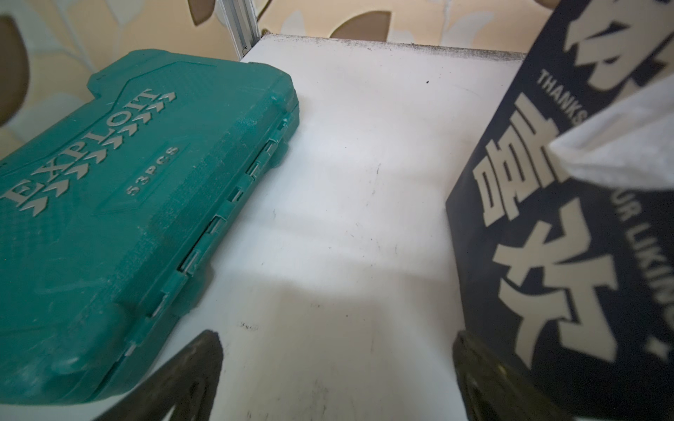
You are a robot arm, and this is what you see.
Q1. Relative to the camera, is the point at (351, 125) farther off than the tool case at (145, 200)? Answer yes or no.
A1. yes

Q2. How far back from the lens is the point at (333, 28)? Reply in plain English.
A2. The camera is 38.0cm from the point at (333, 28).

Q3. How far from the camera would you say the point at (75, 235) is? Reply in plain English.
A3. It's about 12.2cm away.

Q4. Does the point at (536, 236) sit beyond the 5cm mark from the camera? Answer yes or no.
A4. yes

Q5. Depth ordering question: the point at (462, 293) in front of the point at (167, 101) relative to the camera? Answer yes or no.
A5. yes

